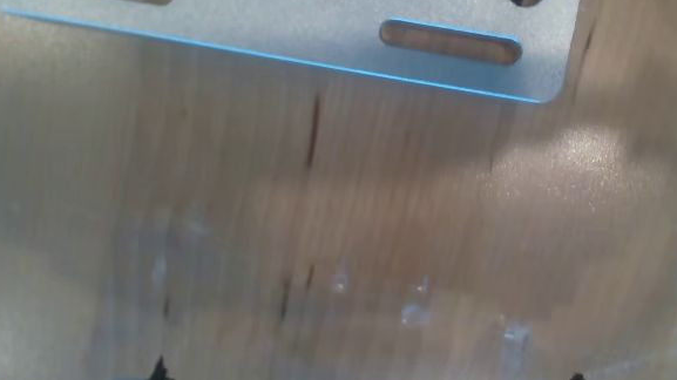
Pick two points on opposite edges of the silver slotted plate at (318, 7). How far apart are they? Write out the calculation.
Physical size ≈ 11.4 cm
Edge pixels: (53, 18), (575, 18)
Apparent size = 575 - 53 = 522 px
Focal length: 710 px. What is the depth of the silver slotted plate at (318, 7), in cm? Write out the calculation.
Distance = focal length × physical size / apparent size = 710 × 11.4 / 522 = 15.5 cm
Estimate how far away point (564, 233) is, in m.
0.17
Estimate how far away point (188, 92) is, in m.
0.16
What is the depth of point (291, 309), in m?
0.17
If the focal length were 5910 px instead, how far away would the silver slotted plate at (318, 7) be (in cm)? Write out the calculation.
Distance = focal length × physical size / apparent size = 5910 × 11.4 / 522 = 129.1 cm
